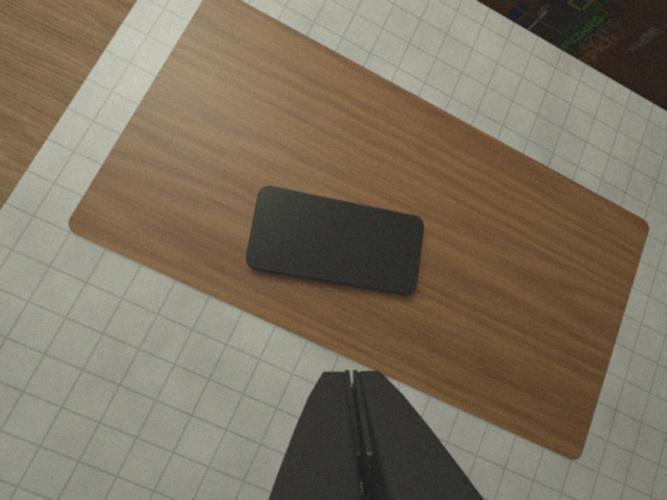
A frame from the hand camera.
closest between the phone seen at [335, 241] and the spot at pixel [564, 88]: phone seen at [335, 241]
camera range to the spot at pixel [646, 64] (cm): 61.9
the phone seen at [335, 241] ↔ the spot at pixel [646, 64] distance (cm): 63.9
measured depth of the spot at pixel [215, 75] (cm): 34.2
